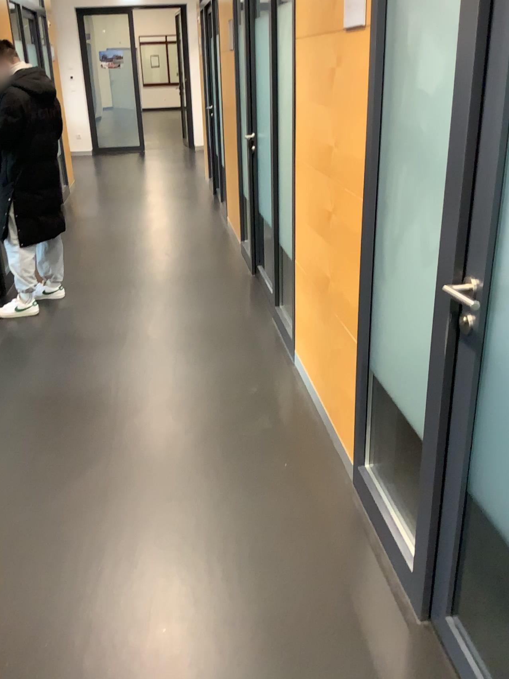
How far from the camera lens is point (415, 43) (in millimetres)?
1604

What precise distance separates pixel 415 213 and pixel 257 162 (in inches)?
108

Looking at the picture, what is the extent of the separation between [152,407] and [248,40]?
8.70ft

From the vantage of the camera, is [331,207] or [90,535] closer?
[90,535]

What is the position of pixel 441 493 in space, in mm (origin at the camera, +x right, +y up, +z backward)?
(478, -393, -1644)

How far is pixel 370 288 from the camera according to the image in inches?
86.3

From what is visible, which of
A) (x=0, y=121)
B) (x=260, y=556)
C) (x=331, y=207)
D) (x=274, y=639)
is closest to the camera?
(x=274, y=639)

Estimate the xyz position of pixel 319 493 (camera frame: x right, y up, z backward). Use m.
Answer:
(0.24, -0.57, -2.36)

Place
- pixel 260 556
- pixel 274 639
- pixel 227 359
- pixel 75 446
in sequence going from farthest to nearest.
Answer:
1. pixel 227 359
2. pixel 75 446
3. pixel 260 556
4. pixel 274 639

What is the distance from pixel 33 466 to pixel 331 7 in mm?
2046

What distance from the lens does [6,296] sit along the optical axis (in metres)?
4.32

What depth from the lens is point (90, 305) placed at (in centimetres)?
422

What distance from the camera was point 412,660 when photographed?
5.61 ft

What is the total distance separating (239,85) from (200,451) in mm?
2981

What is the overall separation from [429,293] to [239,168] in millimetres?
3433

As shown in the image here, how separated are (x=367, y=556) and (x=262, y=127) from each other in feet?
9.34

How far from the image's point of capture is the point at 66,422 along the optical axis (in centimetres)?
286

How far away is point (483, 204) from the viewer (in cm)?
133

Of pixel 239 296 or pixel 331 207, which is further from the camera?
pixel 239 296

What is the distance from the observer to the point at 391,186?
188 centimetres

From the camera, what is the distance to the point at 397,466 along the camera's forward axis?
2.24 meters

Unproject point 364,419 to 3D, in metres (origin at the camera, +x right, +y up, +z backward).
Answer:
(0.42, -0.30, -2.43)

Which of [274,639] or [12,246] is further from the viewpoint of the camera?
[12,246]
